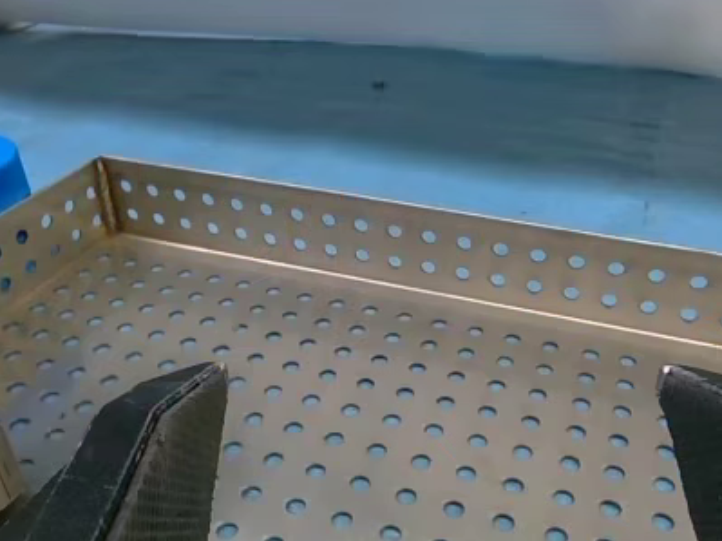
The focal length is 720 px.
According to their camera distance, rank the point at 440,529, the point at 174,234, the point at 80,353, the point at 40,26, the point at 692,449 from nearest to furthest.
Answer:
the point at 692,449 → the point at 440,529 → the point at 80,353 → the point at 174,234 → the point at 40,26

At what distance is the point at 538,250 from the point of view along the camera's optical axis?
0.278m

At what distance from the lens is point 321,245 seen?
31.1 centimetres

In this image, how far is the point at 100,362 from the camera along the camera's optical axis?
0.263m

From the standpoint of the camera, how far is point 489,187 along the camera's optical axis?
37.8 centimetres

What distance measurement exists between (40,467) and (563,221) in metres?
0.250

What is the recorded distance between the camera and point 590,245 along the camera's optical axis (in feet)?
0.887

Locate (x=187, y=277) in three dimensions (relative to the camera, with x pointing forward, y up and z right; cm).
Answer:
(31.5, -0.4, -7.7)

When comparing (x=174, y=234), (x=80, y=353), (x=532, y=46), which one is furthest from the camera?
(x=532, y=46)

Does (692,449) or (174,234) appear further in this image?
(174,234)

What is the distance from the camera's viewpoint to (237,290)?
305 millimetres

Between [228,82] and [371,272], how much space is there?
29.4cm

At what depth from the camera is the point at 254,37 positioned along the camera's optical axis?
2.090 feet

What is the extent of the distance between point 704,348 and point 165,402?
0.239 meters

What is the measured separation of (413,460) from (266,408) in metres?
0.054

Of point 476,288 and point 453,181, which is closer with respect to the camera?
point 476,288

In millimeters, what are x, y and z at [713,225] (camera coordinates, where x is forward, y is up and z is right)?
(337, 21, 167)

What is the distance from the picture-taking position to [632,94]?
1.599 feet

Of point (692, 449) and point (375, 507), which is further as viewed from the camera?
point (375, 507)

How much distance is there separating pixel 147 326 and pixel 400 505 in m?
0.135

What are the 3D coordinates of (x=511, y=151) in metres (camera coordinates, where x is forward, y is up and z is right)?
(0.415, 0.068, 0.086)

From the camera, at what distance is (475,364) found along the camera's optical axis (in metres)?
0.257

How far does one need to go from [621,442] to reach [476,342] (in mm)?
66
